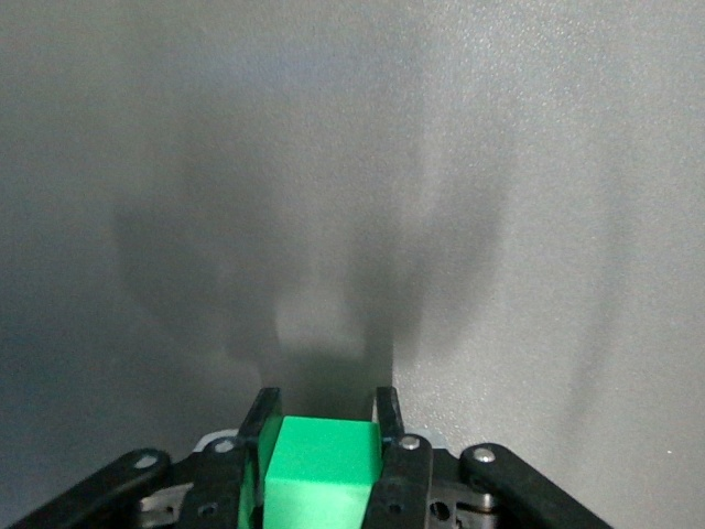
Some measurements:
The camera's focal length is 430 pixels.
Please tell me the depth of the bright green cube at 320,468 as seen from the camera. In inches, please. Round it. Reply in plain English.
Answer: About 5 inches from the camera.
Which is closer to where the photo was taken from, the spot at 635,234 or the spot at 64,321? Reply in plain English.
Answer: The spot at 635,234 is nearer the lens.
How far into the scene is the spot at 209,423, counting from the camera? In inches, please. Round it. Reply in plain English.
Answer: Its depth is about 7 inches.
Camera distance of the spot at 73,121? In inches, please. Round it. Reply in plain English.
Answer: Maybe 6 inches.
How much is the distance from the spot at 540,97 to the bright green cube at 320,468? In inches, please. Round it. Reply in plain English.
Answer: ~5 inches
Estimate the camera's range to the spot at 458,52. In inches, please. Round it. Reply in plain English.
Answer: Depth: 6 inches.
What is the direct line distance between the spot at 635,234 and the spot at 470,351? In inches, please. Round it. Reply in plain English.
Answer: ~3 inches
